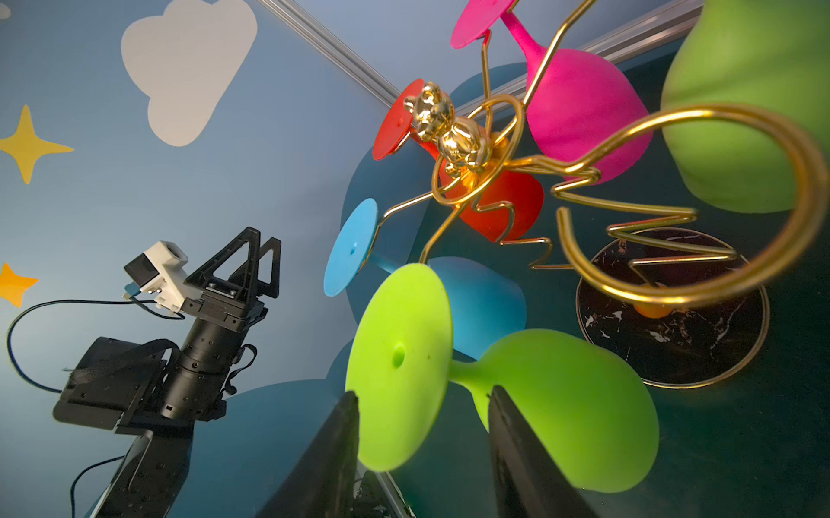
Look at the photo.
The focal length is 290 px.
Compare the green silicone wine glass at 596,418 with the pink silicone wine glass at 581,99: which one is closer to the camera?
the green silicone wine glass
